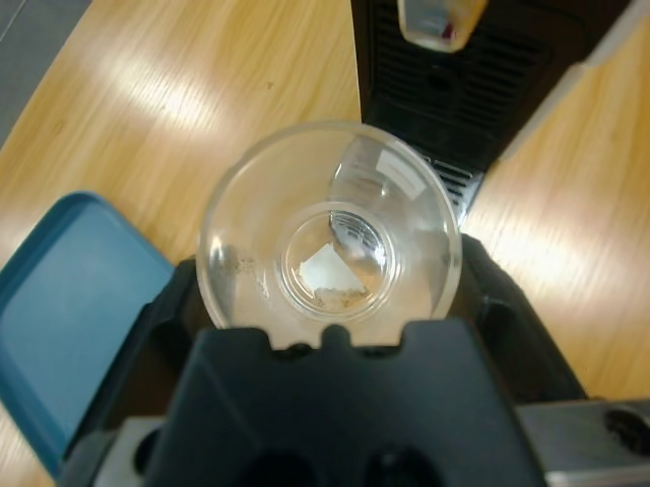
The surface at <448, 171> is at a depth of 0.19 metres.
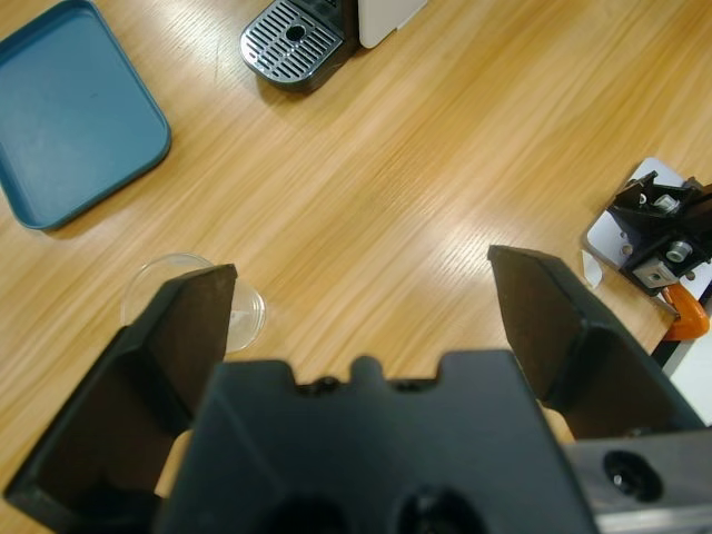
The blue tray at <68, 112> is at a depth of 0.33 metres.
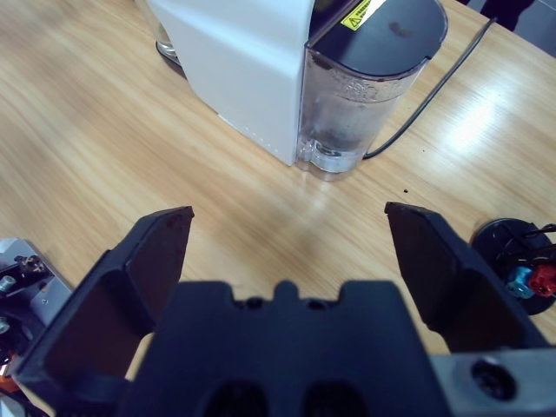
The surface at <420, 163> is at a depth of 0.33 metres.
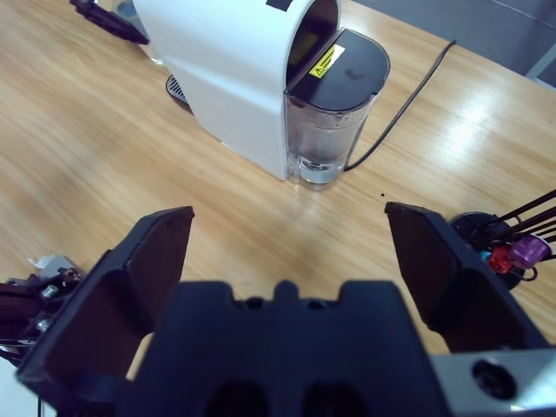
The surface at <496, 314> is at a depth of 0.06 metres.
